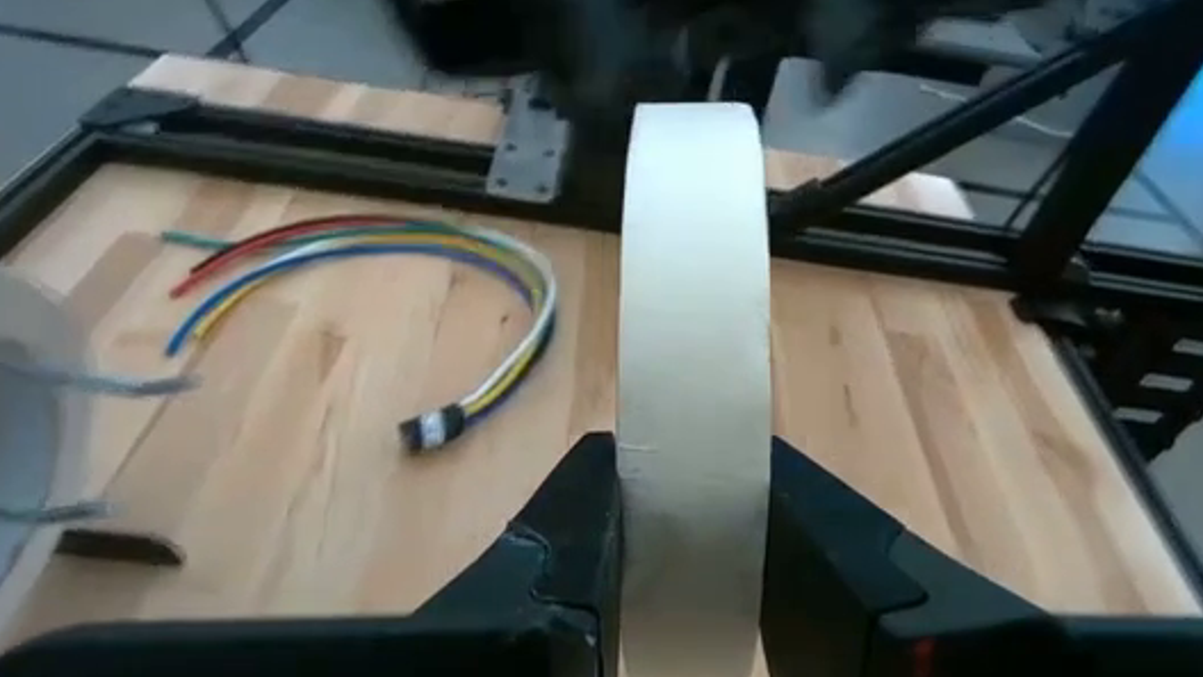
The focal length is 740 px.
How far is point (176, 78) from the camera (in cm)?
64.3
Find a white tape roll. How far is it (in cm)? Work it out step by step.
Location: (693, 258)
Edge pixels: (618, 393), (768, 393)
Span in pixels = 768 - 618 = 150 px
Actual span ≈ 1.8 cm
Depth = focal length * actual span / span in pixels = 740 * 1.8 / 150 = 8.9 cm
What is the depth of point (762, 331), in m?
0.089
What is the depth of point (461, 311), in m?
0.492
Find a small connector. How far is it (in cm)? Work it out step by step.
Location: (438, 425)
Edge pixels: (402, 439), (463, 419)
Span in pixels = sqrt((463 - 402)^2 + (439 - 419)^2) = 64 px
Actual span ≈ 3.3 cm
Depth = focal length * actual span / span in pixels = 740 * 3.3 / 64 = 38.2 cm
